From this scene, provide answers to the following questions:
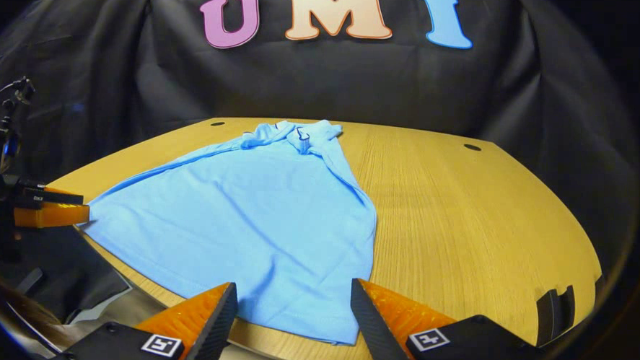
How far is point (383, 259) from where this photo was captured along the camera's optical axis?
198 mm

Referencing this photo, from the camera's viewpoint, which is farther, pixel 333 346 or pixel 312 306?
pixel 312 306

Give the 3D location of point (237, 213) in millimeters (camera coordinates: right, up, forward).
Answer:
(-97, -46, 257)

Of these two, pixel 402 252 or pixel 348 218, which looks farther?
pixel 348 218

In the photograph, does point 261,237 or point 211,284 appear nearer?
point 211,284

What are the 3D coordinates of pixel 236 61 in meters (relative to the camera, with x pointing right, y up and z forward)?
(-0.296, 0.509, 0.715)

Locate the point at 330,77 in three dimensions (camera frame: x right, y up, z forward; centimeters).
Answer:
(4.4, 39.5, 71.6)

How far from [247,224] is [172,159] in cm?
31.1

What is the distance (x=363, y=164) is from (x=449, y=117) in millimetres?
527

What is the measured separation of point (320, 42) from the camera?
0.651 meters

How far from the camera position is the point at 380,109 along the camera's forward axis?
74.2 cm

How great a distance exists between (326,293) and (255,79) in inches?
32.36

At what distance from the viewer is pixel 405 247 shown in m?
0.212

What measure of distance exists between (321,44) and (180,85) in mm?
614

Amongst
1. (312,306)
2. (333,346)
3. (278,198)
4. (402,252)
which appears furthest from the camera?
(278,198)

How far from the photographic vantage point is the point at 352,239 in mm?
225

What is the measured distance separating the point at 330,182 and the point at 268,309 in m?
0.232

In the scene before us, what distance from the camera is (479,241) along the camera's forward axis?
0.697 ft

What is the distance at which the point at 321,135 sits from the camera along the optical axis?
53.8 cm

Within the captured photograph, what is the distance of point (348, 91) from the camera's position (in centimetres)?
73.1

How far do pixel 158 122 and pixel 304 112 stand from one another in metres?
0.694

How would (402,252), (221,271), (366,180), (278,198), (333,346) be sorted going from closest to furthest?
(333,346) < (221,271) < (402,252) < (278,198) < (366,180)

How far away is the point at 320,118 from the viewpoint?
2.637ft
